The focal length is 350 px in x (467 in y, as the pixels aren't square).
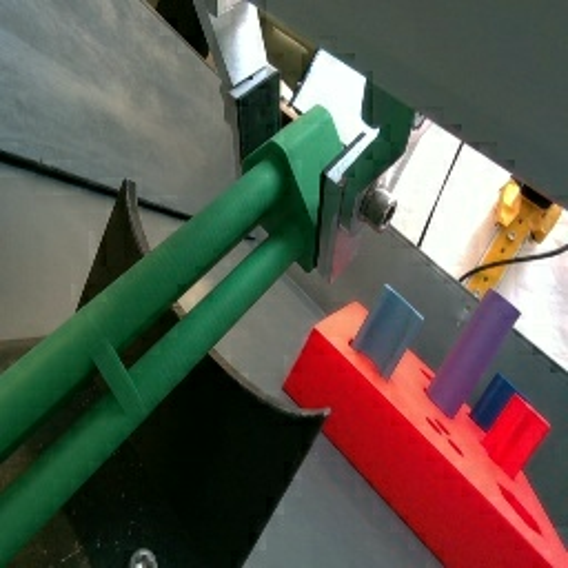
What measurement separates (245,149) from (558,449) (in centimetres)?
50.3

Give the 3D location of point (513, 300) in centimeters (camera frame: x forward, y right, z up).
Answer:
(54.3, 37.4, -2.0)

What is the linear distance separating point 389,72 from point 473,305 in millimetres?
490

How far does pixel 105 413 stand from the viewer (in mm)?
91

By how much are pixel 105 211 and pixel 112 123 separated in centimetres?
8.7

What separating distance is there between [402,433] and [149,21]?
1.516 feet

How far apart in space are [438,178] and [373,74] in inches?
23.05

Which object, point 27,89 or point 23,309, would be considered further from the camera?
point 27,89

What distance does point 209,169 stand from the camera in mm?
511

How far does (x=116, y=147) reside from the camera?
36.1 centimetres

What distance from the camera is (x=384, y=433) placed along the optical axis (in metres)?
0.262

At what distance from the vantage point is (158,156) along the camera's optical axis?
0.417 meters

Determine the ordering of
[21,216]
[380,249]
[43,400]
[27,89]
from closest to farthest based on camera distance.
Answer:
[43,400] < [21,216] < [27,89] < [380,249]

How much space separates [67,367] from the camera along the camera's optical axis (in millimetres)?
83

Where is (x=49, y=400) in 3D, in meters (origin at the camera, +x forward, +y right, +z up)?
(0.082, -0.055, -0.021)

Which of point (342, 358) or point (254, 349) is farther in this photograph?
point (254, 349)

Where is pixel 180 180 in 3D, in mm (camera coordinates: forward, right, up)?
(449, -126, 101)

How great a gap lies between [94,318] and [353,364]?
0.707ft

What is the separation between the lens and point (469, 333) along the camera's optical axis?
32.9cm

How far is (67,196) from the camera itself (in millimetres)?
297

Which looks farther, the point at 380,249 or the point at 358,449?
the point at 380,249

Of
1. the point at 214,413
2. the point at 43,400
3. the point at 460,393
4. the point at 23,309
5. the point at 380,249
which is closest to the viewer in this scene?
the point at 43,400

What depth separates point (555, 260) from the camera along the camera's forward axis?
0.532 meters
